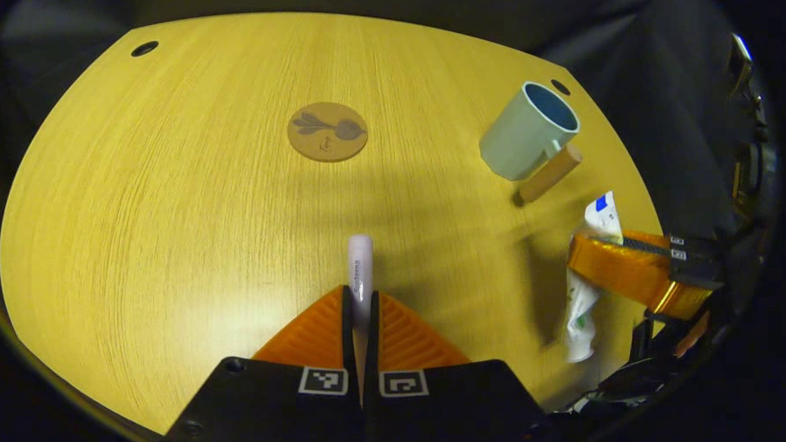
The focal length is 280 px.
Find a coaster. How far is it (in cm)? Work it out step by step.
Pixel: (328, 135)
Edges: (287, 132), (367, 132)
Size in pixels = 367 - 287 = 80 px
Real size ≈ 8.5 cm
Distance = focal length * real size / size in pixels = 280 * 8.5 / 80 = 29.8 cm
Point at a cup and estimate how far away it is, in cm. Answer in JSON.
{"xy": [536, 123], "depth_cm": 21.8}
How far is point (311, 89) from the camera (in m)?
0.33
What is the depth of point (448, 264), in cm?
23.0
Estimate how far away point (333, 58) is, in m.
0.38
